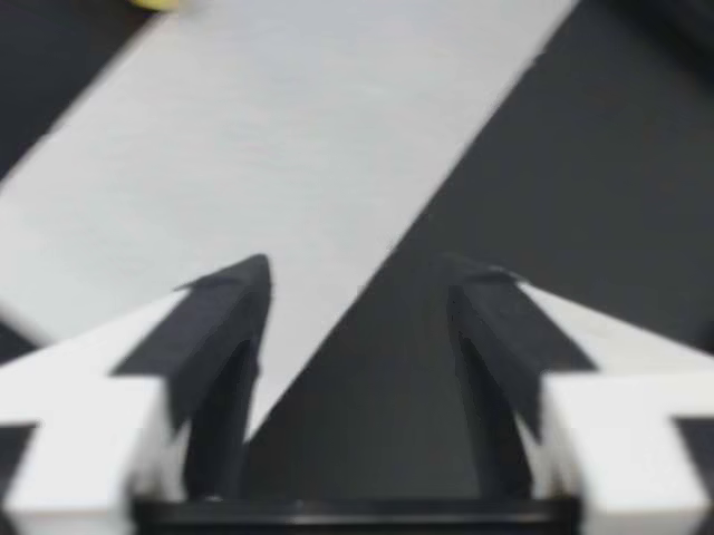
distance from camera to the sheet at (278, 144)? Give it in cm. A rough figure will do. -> 31 cm.
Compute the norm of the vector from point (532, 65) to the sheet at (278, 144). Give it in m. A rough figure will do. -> 0.14 m.
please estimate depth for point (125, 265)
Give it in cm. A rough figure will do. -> 29 cm.
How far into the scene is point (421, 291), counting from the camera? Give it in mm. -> 320 mm.
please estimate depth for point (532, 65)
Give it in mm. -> 354 mm.
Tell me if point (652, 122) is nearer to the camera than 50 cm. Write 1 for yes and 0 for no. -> 1
